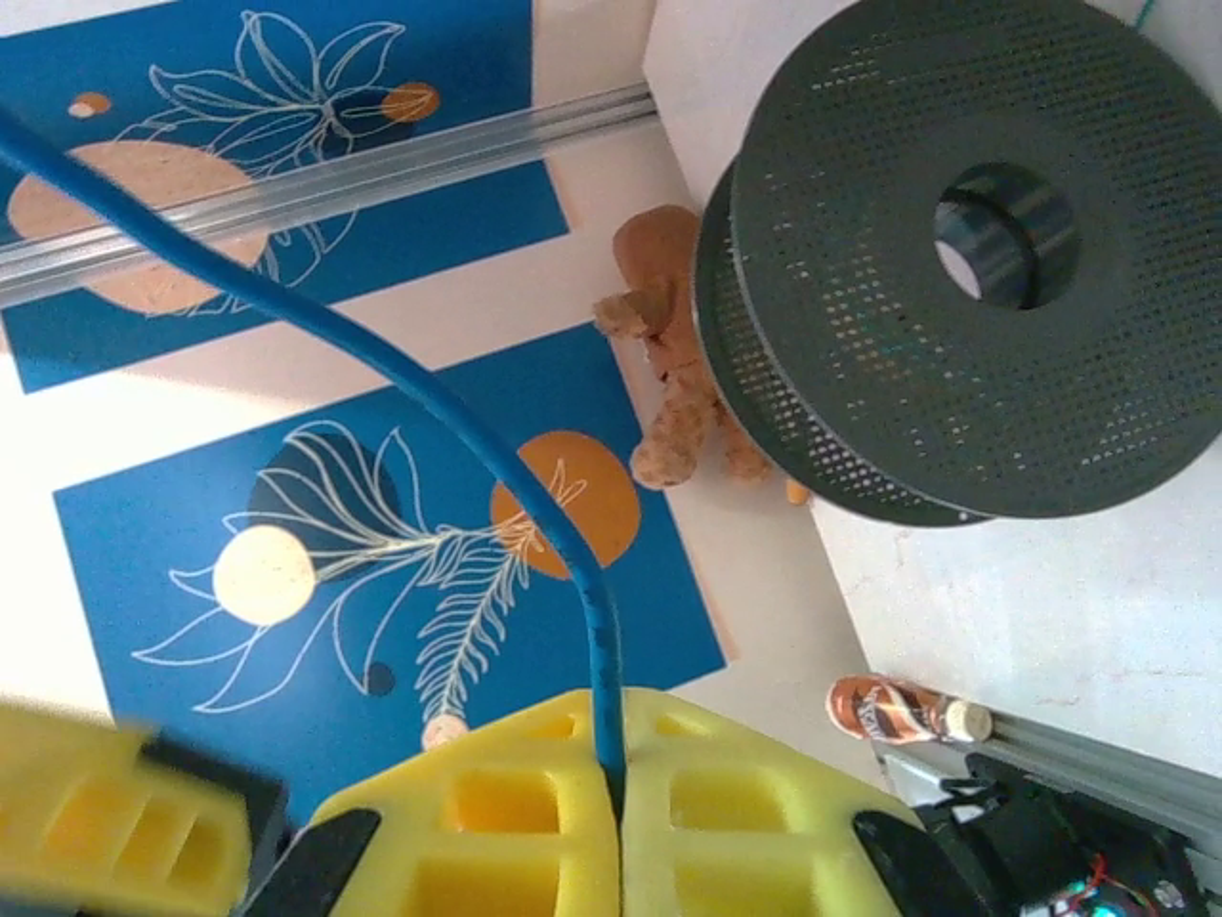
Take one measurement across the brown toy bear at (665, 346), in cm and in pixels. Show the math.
True size ≈ 26.0 cm
Endpoints: (628, 220), (698, 456)
Size in the image = √((698 − 628)² + (456 − 220)²) = 246 px
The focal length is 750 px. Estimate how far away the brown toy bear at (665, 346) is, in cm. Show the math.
Depth = focal length × true size / size in the image = 750 × 26.0 / 246 = 79.3 cm
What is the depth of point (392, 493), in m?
0.81
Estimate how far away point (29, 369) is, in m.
0.79
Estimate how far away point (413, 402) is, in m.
0.83
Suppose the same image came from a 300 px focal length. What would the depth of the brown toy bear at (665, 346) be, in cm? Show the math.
Depth = focal length × true size / size in the image = 300 × 26.0 / 246 = 31.7 cm
